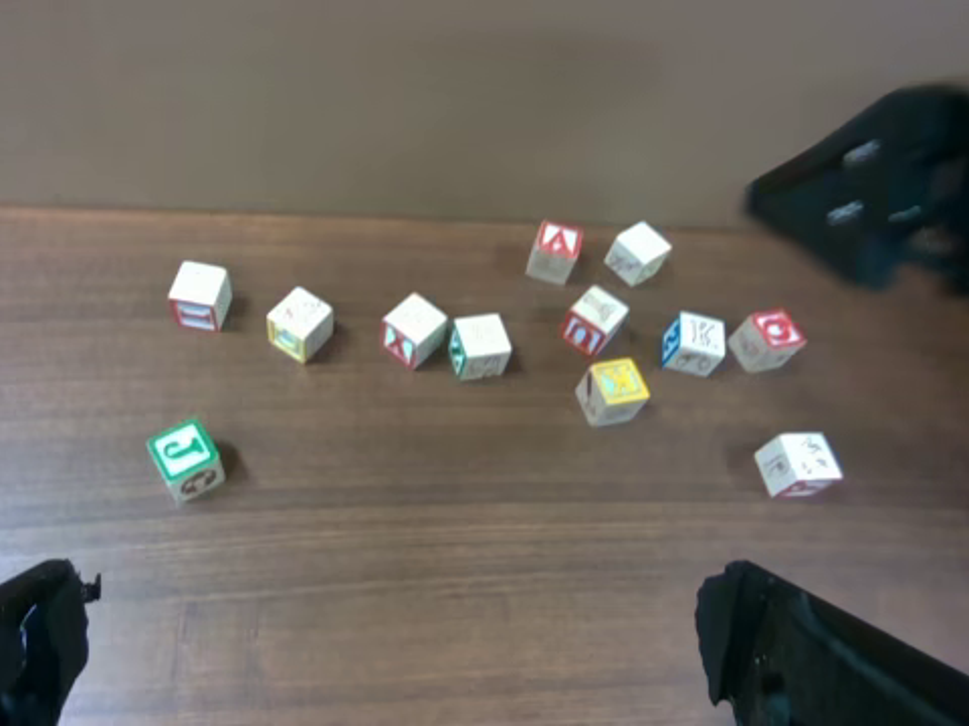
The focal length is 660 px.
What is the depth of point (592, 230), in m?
0.518
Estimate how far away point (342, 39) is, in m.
0.385
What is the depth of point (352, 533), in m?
0.366
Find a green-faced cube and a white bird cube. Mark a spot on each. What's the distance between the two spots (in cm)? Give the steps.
Green-faced cube: pixel (182, 446), depth ≈ 35.3 cm
White bird cube: pixel (796, 456), depth ≈ 38.8 cm
Gap in the image plane ≈ 35.3 cm
Depth gap = 38.8 - 35.3 = 3.5 cm
Total distance = √(gap in the image plane² + depth gap²) = √(35.3² + 3.5²) = 35.5 cm
